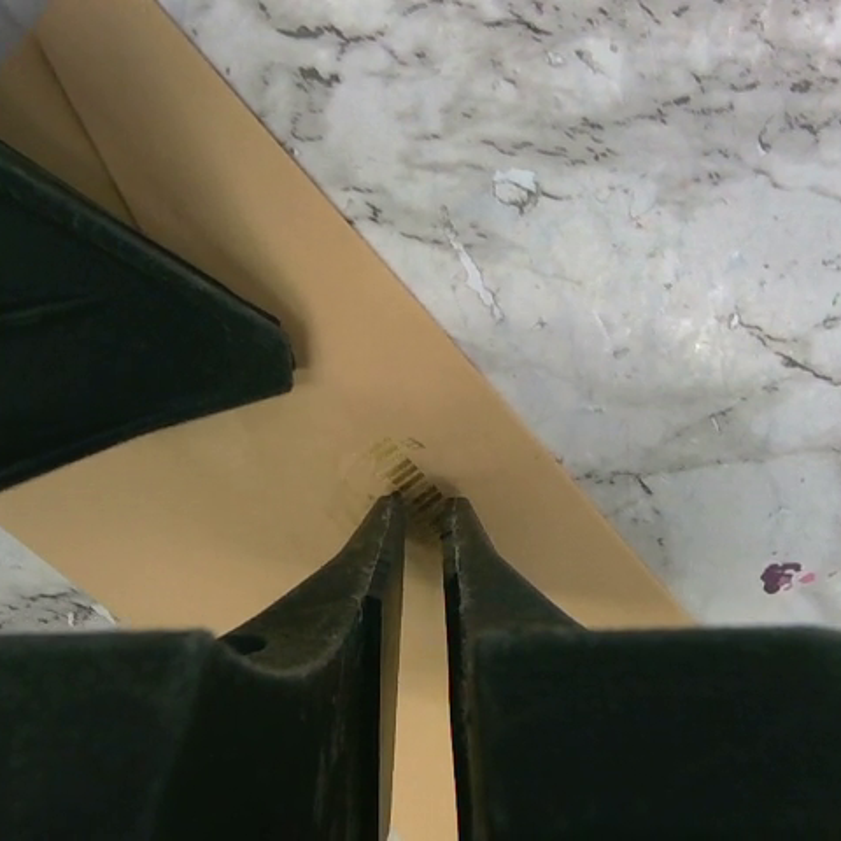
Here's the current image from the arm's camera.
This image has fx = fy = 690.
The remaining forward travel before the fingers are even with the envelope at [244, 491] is 6 mm.
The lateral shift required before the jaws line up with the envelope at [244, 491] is 42 mm left.
